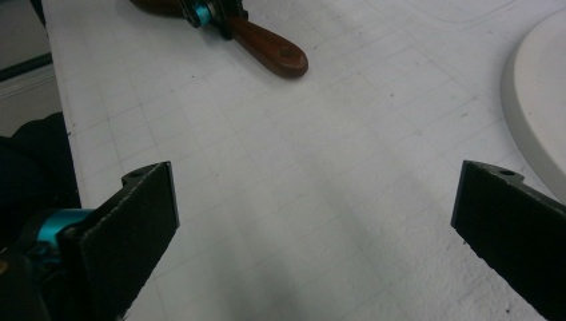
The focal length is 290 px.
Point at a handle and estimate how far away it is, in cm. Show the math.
Pixel: (274, 50)
Edge pixels: (257, 59), (273, 33)
Apparent size = √((273 − 257)² + (59 − 33)²) = 31 px
Real size ≈ 2.2 cm
Depth = focal length × real size / apparent size = 290 × 2.2 / 31 = 20.6 cm
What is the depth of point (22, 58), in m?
1.031
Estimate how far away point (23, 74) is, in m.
1.011
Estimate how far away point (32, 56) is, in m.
1.031
